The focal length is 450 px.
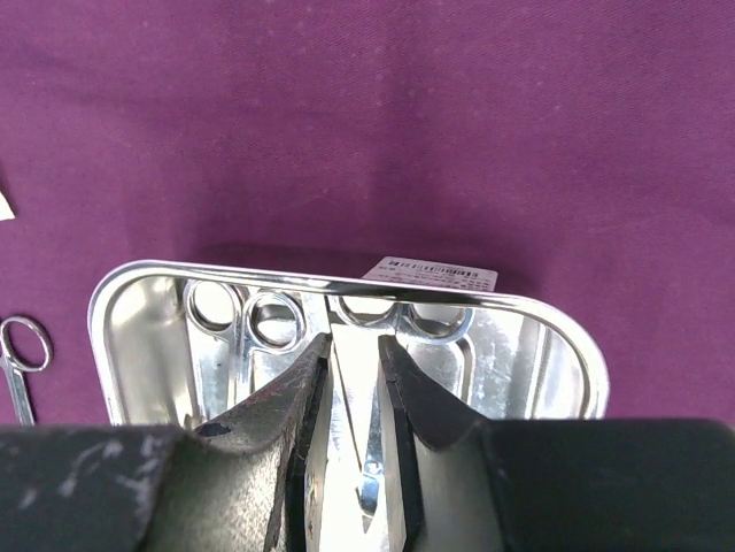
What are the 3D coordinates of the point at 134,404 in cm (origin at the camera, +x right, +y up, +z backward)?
(-8.6, -4.6, -16.5)

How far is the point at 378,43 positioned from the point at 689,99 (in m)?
0.094

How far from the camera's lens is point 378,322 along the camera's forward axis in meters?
0.175

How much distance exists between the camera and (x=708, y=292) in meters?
0.147

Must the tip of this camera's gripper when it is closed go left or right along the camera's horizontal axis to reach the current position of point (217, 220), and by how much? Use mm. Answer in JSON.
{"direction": "left", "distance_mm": 54}

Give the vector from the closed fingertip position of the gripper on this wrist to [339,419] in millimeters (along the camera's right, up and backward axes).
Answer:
(-8, -40, -46)

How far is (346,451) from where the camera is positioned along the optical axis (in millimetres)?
201

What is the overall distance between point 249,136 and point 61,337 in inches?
5.41

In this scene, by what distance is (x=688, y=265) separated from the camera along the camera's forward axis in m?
0.145

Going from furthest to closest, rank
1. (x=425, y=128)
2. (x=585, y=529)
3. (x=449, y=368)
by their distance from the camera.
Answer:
1. (x=449, y=368)
2. (x=425, y=128)
3. (x=585, y=529)

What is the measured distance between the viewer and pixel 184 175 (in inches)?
6.60

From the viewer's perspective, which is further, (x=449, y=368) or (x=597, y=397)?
(x=449, y=368)

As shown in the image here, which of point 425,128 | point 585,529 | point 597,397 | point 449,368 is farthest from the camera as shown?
point 449,368

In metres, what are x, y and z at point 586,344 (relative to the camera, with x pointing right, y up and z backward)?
(0.057, -0.017, -0.116)

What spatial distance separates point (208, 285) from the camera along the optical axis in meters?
0.183

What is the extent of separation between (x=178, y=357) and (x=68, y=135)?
97 millimetres

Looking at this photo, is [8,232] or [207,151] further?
[8,232]

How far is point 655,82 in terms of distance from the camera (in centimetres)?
13.0

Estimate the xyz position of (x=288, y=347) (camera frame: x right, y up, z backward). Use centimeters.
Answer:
(-3.3, -2.8, -18.7)

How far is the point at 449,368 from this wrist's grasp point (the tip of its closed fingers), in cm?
4.7

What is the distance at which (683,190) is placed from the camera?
138mm

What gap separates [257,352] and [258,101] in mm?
99

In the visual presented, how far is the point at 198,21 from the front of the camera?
14.7cm

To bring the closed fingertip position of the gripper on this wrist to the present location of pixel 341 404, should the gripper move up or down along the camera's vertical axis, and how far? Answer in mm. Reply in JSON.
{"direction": "down", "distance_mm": 33}

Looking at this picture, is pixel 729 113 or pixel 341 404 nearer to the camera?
pixel 729 113

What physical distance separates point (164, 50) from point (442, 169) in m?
0.103
